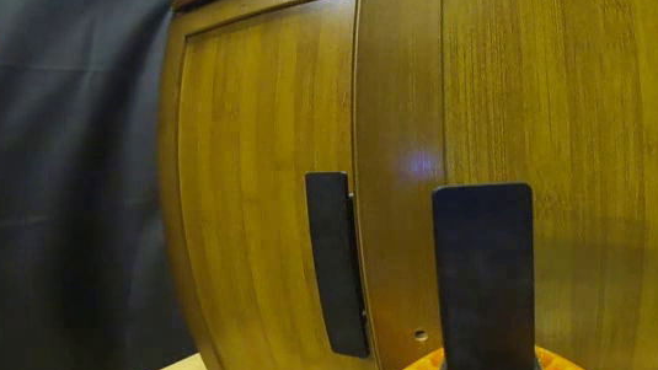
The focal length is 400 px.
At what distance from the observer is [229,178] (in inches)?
14.52

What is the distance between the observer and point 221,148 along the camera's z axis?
371mm

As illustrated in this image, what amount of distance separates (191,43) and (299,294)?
0.309 metres

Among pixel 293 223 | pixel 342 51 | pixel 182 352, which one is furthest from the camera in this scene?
pixel 182 352

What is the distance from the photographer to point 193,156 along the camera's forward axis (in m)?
0.395

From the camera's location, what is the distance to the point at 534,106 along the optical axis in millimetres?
161

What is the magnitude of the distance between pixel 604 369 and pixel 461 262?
16.5 centimetres

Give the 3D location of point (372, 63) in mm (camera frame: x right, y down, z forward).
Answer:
(15, -56, 156)

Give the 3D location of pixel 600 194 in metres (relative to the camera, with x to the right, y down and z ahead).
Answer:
(0.132, 0.007, 0.160)

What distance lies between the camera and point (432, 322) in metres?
0.159

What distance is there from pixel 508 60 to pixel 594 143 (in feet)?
0.210

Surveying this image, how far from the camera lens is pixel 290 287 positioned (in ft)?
1.133

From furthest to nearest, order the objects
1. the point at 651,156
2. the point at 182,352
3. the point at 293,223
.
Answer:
1. the point at 182,352
2. the point at 293,223
3. the point at 651,156

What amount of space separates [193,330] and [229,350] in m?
0.057

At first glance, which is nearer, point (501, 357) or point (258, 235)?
point (501, 357)

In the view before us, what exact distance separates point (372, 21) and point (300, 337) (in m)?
0.312

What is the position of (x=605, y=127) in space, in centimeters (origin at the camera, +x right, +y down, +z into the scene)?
(13.3, -3.3, 15.6)

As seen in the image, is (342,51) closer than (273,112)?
Yes

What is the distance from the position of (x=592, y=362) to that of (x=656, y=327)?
0.047 metres

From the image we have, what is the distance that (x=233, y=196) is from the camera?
36.8cm

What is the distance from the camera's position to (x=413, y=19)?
0.505ft

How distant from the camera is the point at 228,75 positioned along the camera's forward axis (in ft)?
1.191
